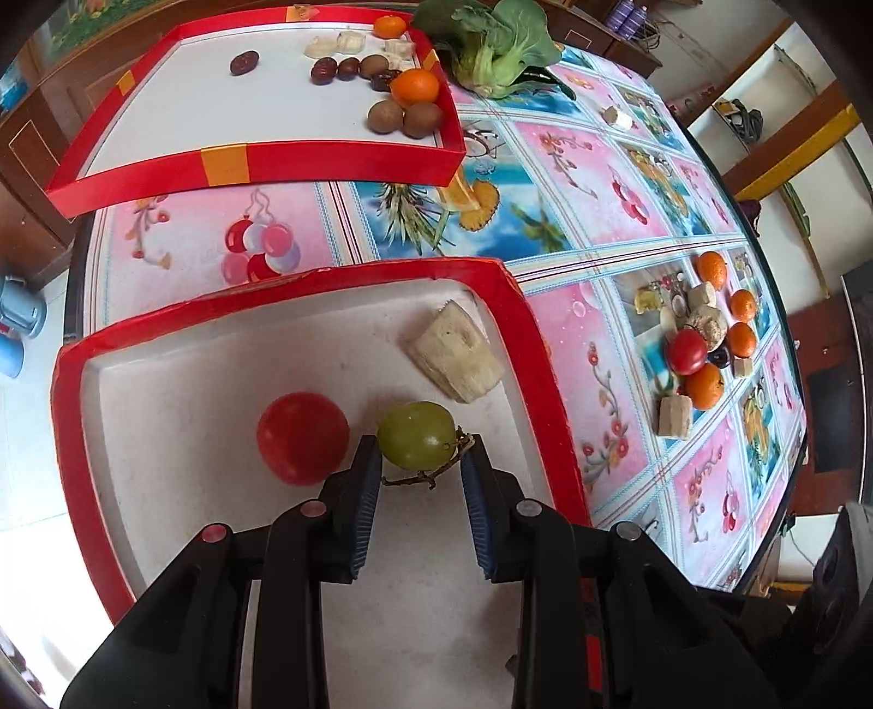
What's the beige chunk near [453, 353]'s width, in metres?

0.035 m

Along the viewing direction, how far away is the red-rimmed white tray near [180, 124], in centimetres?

14.4 cm

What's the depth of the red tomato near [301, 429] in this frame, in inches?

4.0 in

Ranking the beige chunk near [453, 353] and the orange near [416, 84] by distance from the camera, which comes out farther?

the orange

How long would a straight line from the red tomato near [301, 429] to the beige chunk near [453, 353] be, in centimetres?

6.2 cm

